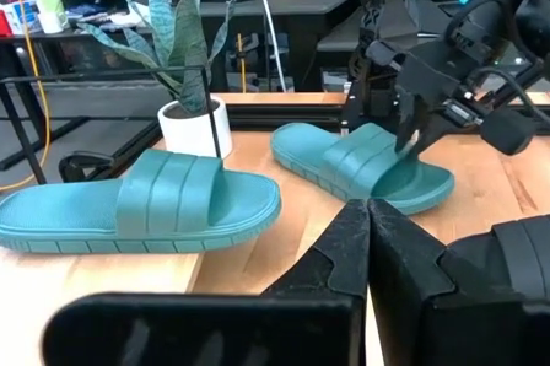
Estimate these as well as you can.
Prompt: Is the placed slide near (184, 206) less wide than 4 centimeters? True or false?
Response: False

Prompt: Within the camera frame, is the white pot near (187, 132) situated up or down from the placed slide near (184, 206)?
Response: Up

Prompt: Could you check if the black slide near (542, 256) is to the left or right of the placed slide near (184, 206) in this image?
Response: Right

